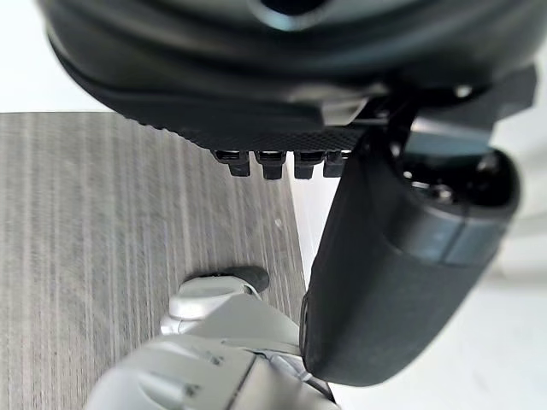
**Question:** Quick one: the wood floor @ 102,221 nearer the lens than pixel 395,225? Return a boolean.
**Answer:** False

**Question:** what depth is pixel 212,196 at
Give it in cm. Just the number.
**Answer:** 63.6

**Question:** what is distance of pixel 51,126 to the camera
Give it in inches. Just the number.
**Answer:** 23.0

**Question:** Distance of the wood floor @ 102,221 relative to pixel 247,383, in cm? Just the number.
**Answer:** 58.1

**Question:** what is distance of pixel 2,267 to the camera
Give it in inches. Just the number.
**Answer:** 20.3

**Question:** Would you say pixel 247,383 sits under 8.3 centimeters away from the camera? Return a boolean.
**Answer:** False

